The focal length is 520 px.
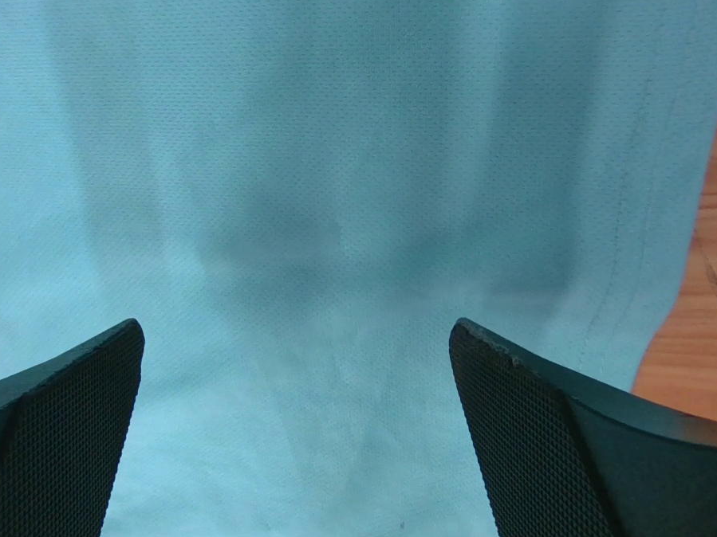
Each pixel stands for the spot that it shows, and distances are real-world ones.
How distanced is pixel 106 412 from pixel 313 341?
0.257 feet

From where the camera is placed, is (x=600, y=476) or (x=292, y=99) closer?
(x=600, y=476)

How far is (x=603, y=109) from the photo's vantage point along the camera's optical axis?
0.14 meters

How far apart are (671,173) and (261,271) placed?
0.12 meters

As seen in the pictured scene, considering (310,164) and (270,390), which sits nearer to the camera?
(310,164)

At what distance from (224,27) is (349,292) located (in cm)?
8.7

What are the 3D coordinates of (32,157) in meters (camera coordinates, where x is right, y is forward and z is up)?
(-0.109, 0.159, 0.037)

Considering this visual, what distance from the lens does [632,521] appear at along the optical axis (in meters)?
0.07

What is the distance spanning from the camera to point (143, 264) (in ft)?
0.57

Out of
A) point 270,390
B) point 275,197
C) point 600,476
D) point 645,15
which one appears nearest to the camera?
point 600,476

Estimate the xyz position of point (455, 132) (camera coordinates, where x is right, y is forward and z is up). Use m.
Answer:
(0.026, 0.144, 0.037)

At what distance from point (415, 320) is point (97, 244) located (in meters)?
0.11

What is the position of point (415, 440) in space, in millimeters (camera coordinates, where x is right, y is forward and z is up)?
(20, 191, -63)

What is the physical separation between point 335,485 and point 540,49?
16.9 centimetres

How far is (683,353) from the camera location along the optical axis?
6.51 inches

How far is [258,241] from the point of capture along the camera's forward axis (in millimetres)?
164

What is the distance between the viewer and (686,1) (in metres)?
0.13

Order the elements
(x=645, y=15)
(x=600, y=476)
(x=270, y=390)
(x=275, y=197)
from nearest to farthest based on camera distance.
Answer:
(x=600, y=476)
(x=645, y=15)
(x=275, y=197)
(x=270, y=390)

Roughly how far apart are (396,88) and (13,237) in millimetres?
144

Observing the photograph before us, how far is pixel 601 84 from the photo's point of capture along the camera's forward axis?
136mm

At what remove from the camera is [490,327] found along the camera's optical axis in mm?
168

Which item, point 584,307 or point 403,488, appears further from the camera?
point 403,488

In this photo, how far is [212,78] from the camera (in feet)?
0.47
